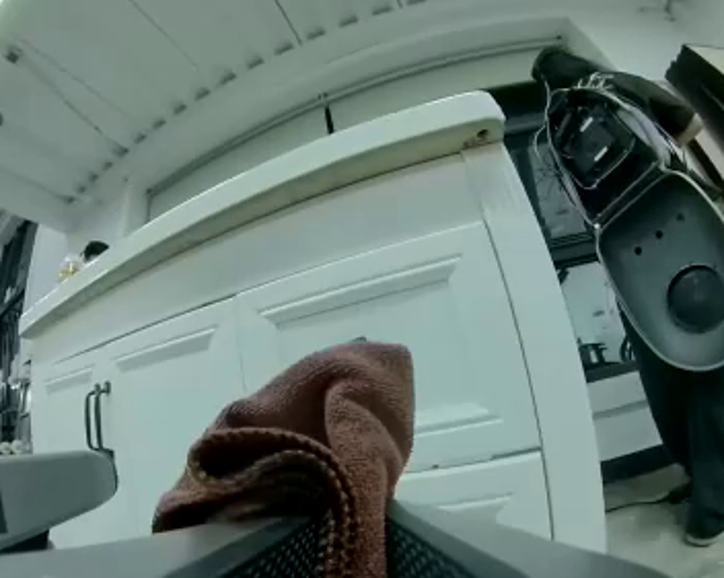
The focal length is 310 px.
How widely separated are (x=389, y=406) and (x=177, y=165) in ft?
9.524

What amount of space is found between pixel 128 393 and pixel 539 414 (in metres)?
0.533

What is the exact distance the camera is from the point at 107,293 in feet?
1.493

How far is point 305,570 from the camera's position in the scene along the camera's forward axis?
0.069 metres

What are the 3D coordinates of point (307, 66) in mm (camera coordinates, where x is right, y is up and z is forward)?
(-361, 1519, 1941)

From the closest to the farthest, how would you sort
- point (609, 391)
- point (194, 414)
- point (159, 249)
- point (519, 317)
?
point (519, 317) → point (194, 414) → point (159, 249) → point (609, 391)

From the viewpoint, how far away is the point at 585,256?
1368mm

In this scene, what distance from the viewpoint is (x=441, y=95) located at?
1833 mm

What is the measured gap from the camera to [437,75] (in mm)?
1889

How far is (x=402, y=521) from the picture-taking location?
0.075 m

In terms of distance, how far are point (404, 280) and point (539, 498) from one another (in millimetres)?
243

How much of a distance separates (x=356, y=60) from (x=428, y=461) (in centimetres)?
233.8

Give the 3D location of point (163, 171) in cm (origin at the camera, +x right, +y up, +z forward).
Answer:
(-165.7, 104.5, 237.1)

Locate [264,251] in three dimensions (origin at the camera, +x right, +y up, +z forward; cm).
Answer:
(-11.8, 4.7, 37.3)

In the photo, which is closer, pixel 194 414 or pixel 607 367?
pixel 194 414

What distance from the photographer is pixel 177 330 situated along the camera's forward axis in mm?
379

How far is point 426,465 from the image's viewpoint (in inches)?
9.81

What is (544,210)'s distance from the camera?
1.509m

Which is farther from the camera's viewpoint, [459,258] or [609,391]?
[609,391]

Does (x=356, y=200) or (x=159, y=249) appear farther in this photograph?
(x=159, y=249)

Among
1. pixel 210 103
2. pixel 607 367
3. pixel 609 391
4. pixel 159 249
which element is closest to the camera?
pixel 159 249

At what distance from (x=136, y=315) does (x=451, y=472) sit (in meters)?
0.480

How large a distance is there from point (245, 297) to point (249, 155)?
2175 mm
